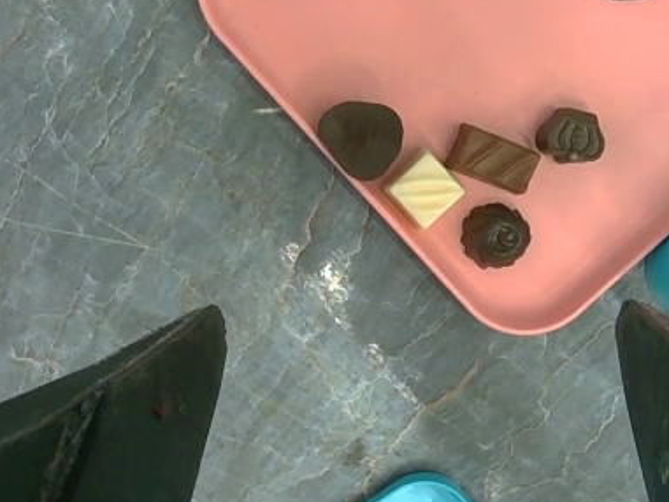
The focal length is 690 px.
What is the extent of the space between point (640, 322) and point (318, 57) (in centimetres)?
20.0

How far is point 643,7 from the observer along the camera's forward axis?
279 mm

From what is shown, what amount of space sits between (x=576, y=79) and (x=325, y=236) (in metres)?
0.129

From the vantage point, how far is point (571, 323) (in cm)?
30.4

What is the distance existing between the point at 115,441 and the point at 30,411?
0.042 feet

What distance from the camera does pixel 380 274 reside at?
30.6 centimetres

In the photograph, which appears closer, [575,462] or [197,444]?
[197,444]

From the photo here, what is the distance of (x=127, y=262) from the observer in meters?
0.313

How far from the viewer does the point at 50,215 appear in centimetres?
31.2

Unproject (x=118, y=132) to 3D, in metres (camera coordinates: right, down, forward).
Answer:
(-0.090, -0.050, 0.304)

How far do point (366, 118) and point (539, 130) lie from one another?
75 mm

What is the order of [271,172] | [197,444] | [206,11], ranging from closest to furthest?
[197,444], [206,11], [271,172]

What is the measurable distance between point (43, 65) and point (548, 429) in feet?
0.895

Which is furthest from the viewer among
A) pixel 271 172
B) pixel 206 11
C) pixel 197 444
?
pixel 271 172

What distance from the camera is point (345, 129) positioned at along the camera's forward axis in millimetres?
276

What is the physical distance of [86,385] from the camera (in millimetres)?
104

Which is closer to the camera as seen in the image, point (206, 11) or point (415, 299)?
point (206, 11)

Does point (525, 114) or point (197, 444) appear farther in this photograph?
point (525, 114)

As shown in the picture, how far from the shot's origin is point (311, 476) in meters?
0.323

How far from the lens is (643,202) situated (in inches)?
11.44

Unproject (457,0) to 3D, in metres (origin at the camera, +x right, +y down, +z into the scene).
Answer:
(0.052, -0.106, 0.284)

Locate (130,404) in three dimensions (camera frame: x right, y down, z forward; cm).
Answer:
(-3.0, 2.3, 10.7)

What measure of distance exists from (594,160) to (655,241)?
0.145 ft
